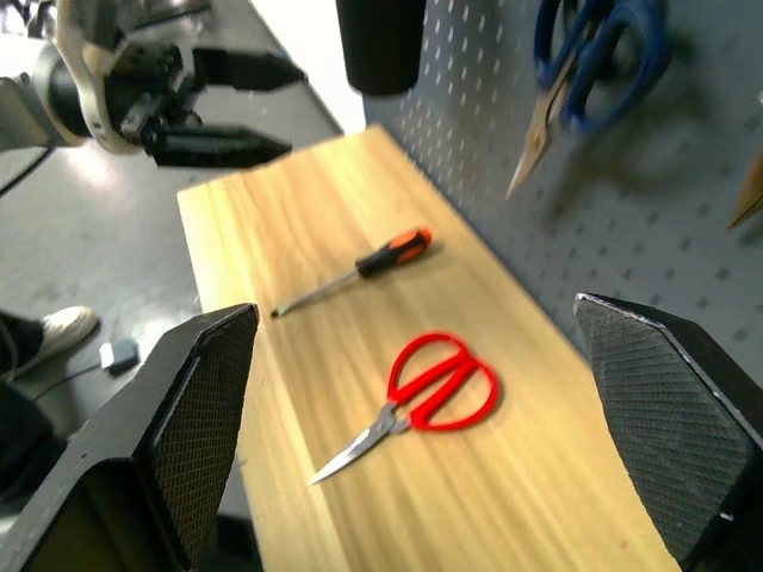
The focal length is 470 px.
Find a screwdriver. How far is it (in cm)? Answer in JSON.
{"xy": [407, 247], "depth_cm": 47.4}
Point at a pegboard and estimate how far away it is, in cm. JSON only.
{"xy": [621, 215], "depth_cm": 28.7}
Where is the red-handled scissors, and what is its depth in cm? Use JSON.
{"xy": [461, 366], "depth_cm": 39.0}
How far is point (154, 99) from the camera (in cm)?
28.3
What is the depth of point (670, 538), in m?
0.072
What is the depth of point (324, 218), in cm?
53.7
